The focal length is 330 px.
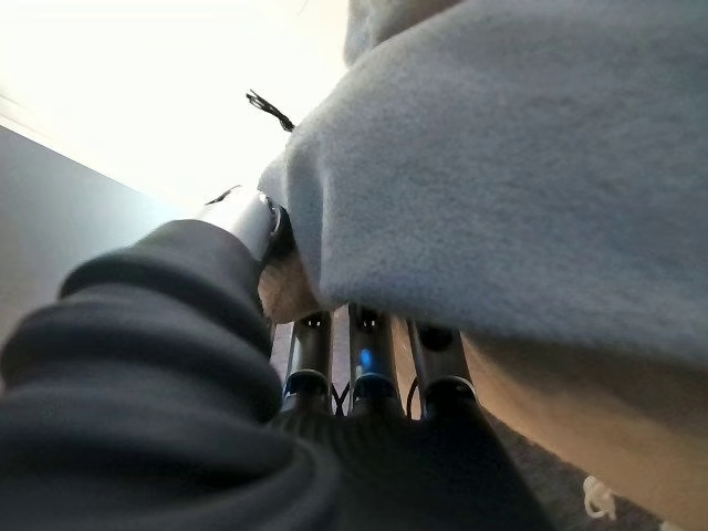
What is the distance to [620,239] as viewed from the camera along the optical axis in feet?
0.16

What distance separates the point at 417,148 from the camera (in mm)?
61

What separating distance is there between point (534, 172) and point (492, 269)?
0.02 m

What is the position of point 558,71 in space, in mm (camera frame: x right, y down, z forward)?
(39, -33, 54)

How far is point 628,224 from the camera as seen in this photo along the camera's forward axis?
0.05 metres

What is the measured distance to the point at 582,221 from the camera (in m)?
0.05

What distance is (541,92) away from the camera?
54 millimetres

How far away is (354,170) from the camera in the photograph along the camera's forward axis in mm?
68

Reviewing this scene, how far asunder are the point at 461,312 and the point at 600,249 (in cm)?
2.2

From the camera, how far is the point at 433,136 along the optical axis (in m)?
0.06

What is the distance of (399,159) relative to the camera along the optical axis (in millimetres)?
63

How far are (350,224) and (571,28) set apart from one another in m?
0.05

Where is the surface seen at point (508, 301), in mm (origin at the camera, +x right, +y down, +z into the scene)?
(30, 5, 52)

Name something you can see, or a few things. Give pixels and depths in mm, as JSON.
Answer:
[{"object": "cushion", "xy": [531, 166], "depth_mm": 54}]

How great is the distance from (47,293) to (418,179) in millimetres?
870
